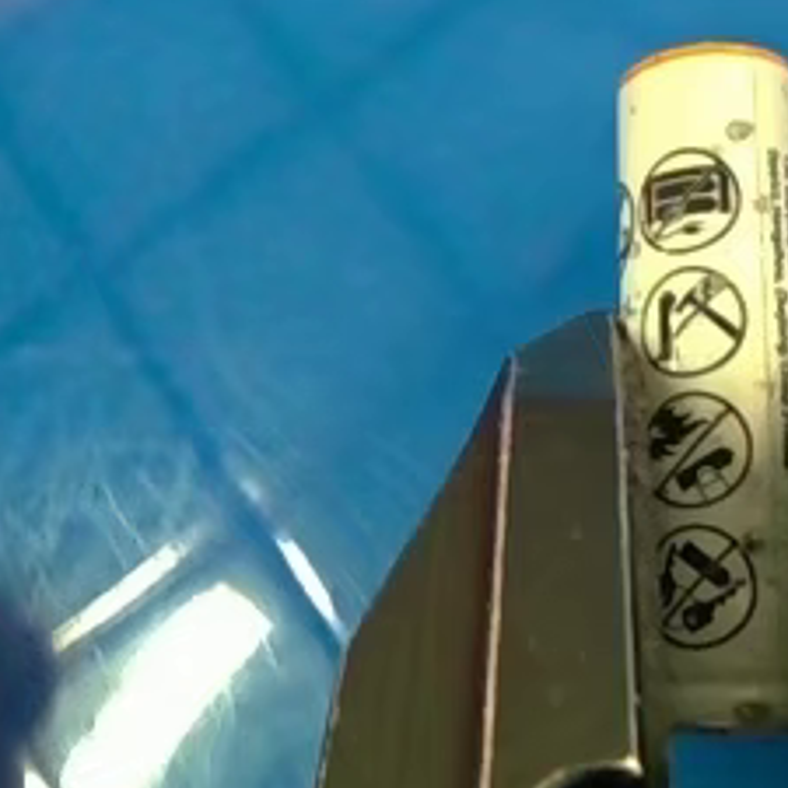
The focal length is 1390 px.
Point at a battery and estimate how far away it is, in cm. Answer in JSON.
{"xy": [712, 376], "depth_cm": 9.3}
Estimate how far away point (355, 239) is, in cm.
12.1
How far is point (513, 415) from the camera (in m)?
0.083
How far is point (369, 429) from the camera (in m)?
0.115
